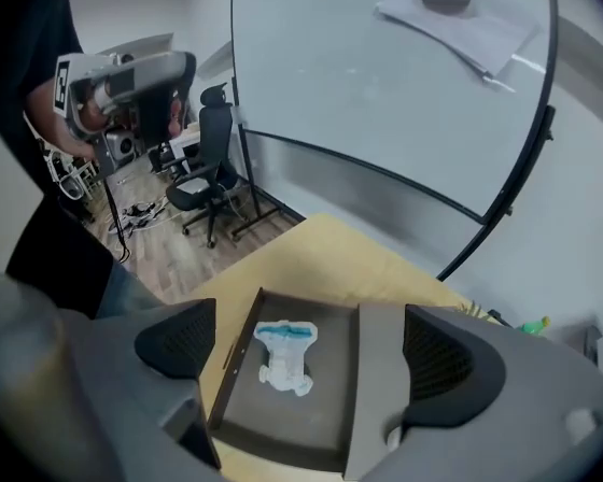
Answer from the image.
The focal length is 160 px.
[request] Point (x=397, y=369) or point (x=300, y=313), farther from camera?
[reply] point (x=300, y=313)
[request] How far off is point (x=234, y=317) from whoever took this picture (cm)? Digits only.
[reply] 27.2
[request] depth from camera for point (x=162, y=201)
[cm] Digits only.
[reply] 216.0
[request] In terms of depth, which comes first from the camera: point (x=425, y=232) or point (x=277, y=218)?
[reply] point (x=425, y=232)
[request] distance from camera to point (x=195, y=198) (cm)? Digits only.
[reply] 115.5
[request] Work out how far point (x=277, y=218) is from point (x=425, y=232). [cm] Digits only.
[reply] 137.6
